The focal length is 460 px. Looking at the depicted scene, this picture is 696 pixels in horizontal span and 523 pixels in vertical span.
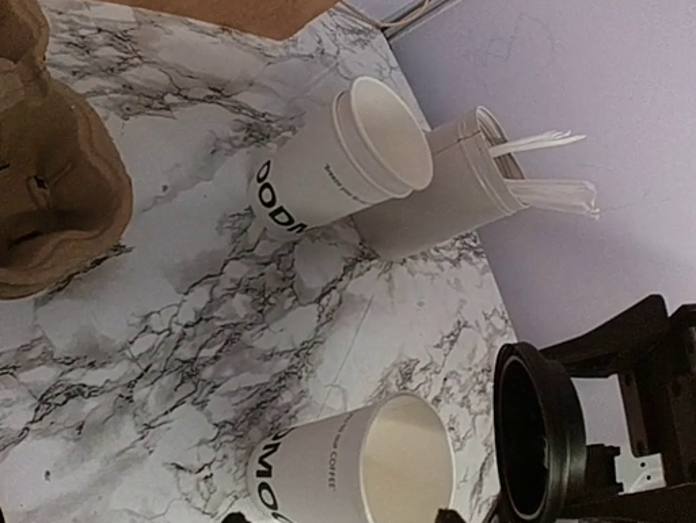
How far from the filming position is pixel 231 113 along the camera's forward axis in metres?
0.377

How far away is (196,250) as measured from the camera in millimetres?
303

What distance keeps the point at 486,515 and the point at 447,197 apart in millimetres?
366

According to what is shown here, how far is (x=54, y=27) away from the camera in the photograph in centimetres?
26.3

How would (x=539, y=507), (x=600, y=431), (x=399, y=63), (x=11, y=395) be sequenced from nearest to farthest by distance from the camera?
1. (x=539, y=507)
2. (x=11, y=395)
3. (x=600, y=431)
4. (x=399, y=63)

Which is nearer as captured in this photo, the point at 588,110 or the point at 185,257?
the point at 185,257

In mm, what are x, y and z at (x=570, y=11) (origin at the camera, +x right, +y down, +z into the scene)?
(361, -411, 615)

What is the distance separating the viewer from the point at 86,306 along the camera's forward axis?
23.0 centimetres

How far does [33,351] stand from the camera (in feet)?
0.649

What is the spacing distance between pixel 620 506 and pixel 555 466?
0.054m

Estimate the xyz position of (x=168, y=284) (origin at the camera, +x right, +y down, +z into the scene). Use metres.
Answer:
(-0.114, 0.014, 0.278)

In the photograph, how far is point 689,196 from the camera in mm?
568

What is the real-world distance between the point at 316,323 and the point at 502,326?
401 mm

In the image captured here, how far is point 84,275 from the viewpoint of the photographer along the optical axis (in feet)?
0.772

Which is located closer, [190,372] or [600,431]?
[190,372]

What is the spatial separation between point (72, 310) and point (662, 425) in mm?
324

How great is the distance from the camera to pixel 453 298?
22.36 inches

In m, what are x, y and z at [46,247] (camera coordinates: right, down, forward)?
(-0.135, -0.008, 0.176)

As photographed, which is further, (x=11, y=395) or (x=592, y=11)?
(x=592, y=11)

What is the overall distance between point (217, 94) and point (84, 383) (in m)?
0.265

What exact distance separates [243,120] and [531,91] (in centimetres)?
51.5

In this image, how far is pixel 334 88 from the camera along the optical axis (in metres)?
0.529

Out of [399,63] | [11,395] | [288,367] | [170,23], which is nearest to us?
[11,395]
